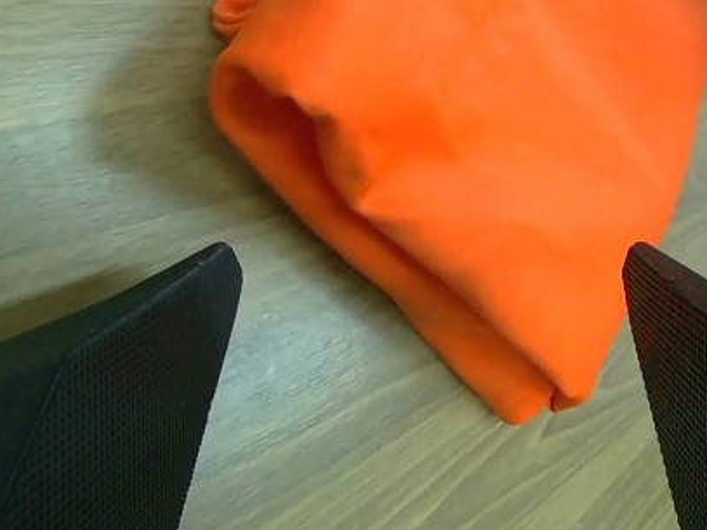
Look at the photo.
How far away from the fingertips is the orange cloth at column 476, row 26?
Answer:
The distance separating the orange cloth at column 476, row 26 from the fingertips is 3.3in.
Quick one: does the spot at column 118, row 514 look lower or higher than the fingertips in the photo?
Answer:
In the photo, the spot at column 118, row 514 appears lower than the fingertips.
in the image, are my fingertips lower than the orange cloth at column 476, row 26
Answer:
Yes.
